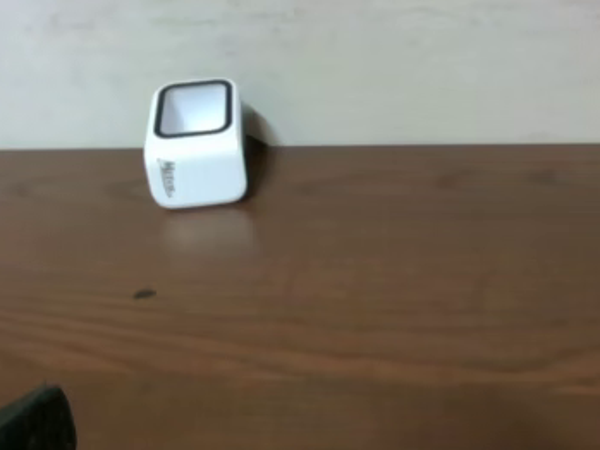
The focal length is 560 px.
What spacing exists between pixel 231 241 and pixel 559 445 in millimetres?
293

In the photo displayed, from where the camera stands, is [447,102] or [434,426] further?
[447,102]

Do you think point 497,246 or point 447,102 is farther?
point 447,102

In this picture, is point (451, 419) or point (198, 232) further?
point (198, 232)

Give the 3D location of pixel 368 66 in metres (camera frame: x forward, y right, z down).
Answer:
(0.568, 0.071, -0.163)

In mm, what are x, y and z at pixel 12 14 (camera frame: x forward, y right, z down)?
(624, -307, -227)

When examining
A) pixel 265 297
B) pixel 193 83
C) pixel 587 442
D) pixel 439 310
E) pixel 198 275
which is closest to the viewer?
pixel 587 442

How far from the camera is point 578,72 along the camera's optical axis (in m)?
0.53

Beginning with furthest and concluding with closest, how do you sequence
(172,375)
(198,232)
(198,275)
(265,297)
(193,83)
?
(193,83), (198,232), (198,275), (265,297), (172,375)

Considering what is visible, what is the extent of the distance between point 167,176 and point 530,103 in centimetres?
36.3

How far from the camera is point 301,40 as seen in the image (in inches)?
22.42

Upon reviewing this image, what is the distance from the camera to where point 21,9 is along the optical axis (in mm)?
618

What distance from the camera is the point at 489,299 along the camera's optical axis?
368mm

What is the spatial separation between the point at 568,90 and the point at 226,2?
353 millimetres

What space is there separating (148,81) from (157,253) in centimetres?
24.8

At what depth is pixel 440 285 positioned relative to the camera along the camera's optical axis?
387 mm

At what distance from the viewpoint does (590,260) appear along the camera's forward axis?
1.286 ft

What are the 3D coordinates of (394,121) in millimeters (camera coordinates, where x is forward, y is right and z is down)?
(592, 102, -111)

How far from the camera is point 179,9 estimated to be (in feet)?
1.91

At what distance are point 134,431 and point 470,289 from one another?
0.23 meters

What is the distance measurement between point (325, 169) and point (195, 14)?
207mm

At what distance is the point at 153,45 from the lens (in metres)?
0.61

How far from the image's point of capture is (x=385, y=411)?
299 mm
